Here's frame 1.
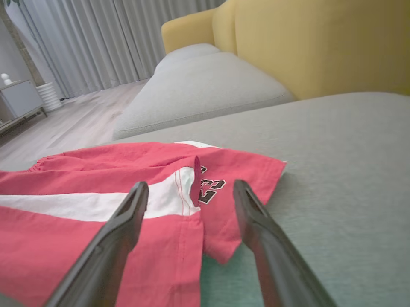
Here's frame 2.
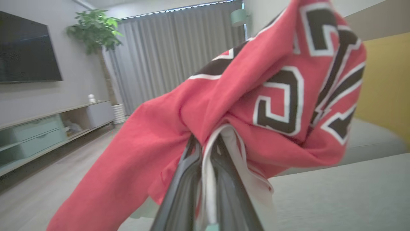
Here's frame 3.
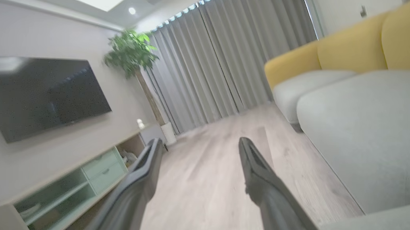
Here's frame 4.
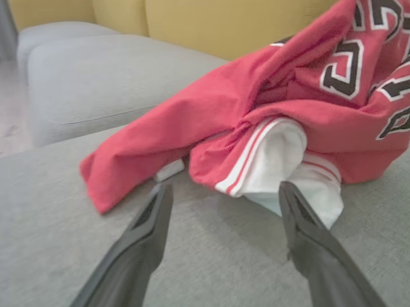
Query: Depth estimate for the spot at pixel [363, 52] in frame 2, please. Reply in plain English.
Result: Seen from the camera, the spot at pixel [363, 52] in frame 2 lies at a depth of 6.5 cm.
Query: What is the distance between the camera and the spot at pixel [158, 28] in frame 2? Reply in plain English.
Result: The range from the camera to the spot at pixel [158, 28] in frame 2 is 324.9 cm.
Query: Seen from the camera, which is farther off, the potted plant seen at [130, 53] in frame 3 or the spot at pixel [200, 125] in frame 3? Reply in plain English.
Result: Between the potted plant seen at [130, 53] in frame 3 and the spot at pixel [200, 125] in frame 3, the more distant from the lens is the spot at pixel [200, 125] in frame 3.
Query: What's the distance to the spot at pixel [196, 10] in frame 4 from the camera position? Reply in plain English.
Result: Along the camera's viewing axis, the spot at pixel [196, 10] in frame 4 is 104.6 cm out.
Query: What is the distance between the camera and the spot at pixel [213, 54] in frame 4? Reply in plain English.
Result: The camera sees the spot at pixel [213, 54] in frame 4 at a depth of 99.9 cm.
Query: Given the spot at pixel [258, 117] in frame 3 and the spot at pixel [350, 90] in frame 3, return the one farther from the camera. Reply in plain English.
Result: Out of the spot at pixel [258, 117] in frame 3 and the spot at pixel [350, 90] in frame 3, the one further from the camera is the spot at pixel [258, 117] in frame 3.
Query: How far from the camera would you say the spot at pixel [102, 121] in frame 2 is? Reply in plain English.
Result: Relative to the camera, the spot at pixel [102, 121] in frame 2 sits at a depth of 234.6 cm.
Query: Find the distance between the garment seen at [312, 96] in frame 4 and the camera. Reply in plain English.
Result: The scene depth at the garment seen at [312, 96] in frame 4 is 16.7 cm.
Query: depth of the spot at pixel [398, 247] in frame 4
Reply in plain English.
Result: Relative to the camera, the spot at pixel [398, 247] in frame 4 sits at a depth of 16.8 cm.
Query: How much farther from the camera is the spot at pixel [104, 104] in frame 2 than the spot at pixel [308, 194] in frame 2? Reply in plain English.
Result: From the viewpoint, the spot at pixel [104, 104] in frame 2 is farther than the spot at pixel [308, 194] in frame 2 by approximately 214.8 cm.
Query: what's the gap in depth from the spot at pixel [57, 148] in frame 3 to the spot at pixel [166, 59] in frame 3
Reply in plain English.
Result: With the spot at pixel [57, 148] in frame 3 set to zero depth, the spot at pixel [166, 59] in frame 3 sits at 199.6 cm.
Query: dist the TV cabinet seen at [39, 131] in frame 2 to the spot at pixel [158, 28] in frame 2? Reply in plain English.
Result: The estimated distance from the spot at pixel [158, 28] in frame 2 to the TV cabinet seen at [39, 131] in frame 2 is 282.0 cm.
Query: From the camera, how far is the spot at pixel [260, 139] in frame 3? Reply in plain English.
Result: From where the picture was taken, the spot at pixel [260, 139] in frame 3 is about 190.1 cm away.
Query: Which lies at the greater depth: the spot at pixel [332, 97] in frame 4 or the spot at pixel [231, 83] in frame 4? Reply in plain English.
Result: As for the spot at pixel [332, 97] in frame 4 and the spot at pixel [231, 83] in frame 4, the farther away is the spot at pixel [231, 83] in frame 4.
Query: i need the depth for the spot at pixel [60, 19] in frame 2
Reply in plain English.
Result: The distance from the camera to the spot at pixel [60, 19] in frame 2 is 218.8 cm.
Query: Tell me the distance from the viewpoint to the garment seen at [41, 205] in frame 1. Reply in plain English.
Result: The garment seen at [41, 205] in frame 1 lies at roughly 18.7 cm from the camera.
